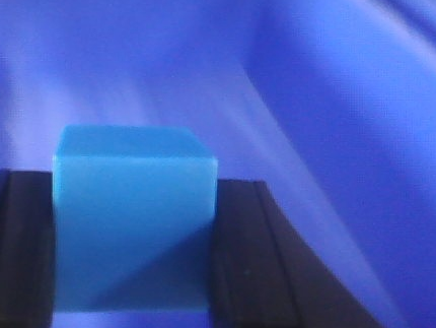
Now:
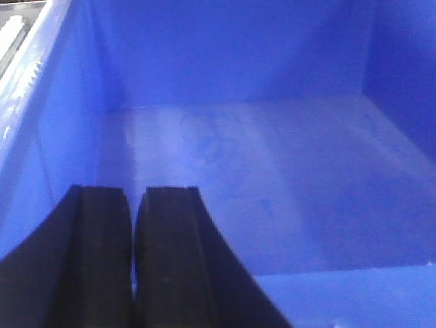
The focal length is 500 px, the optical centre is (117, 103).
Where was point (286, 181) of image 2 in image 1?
hidden
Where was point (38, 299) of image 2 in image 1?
on the gripper
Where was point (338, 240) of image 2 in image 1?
hidden
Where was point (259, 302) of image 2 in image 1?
on the gripper
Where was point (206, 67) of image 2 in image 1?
[94, 49]
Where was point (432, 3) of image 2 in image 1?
[310, 10]
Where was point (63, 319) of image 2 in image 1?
on the gripper
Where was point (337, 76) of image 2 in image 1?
[220, 58]
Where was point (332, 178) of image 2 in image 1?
hidden
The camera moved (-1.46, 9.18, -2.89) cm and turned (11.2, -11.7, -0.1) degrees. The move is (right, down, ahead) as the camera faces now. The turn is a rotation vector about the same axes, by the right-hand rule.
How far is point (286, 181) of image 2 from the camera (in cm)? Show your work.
Match in image 1: hidden, so can't triangulate
Depth ≈ 45.6 cm
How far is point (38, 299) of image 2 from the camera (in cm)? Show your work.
Match in image 1: it moves with the camera, so can't triangulate
Depth ≈ 7.3 cm
